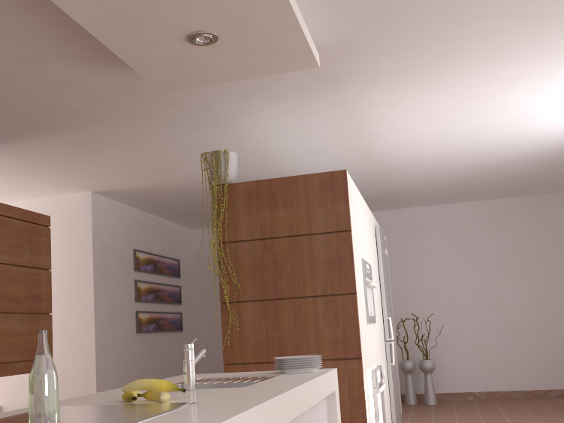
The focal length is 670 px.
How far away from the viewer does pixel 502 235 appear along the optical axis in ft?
28.2

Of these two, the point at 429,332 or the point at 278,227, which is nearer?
the point at 278,227

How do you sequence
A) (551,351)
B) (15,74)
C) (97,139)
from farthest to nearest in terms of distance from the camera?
(551,351) → (97,139) → (15,74)

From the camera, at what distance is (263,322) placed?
4.29 metres

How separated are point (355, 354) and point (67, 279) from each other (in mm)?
3551

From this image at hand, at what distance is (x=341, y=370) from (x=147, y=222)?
437 cm

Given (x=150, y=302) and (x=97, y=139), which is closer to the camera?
(x=97, y=139)

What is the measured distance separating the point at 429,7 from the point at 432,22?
18cm

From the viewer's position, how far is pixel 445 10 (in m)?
3.35

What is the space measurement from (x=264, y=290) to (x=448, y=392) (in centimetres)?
499

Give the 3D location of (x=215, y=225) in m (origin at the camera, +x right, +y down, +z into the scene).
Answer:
(-0.44, 0.10, 4.44)

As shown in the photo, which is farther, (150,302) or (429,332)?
(429,332)

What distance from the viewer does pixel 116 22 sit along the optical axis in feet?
9.47

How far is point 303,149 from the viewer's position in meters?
5.66

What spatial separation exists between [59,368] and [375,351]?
3231 mm

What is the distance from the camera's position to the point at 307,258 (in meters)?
4.30

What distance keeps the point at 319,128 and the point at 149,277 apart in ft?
11.7

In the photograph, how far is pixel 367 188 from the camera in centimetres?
745

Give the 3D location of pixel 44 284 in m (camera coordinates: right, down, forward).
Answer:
(-1.82, 0.56, 4.99)

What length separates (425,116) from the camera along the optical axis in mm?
5007

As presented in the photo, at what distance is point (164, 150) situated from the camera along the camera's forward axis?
17.7 ft

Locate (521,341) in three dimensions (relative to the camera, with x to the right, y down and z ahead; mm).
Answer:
(2952, 1607, 8349)

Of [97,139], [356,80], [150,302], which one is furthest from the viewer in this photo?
[150,302]
